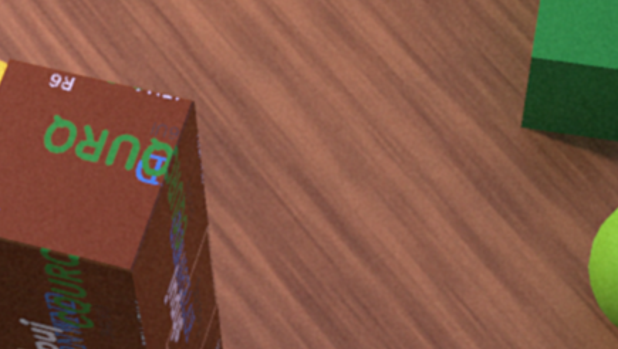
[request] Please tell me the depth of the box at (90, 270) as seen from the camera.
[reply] 66.3cm
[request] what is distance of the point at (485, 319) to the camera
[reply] 86.7cm
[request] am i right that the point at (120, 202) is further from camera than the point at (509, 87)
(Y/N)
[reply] N
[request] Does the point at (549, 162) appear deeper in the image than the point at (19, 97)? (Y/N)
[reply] Y
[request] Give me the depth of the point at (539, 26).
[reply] 87.6cm
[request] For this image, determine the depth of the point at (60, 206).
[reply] 66.8cm
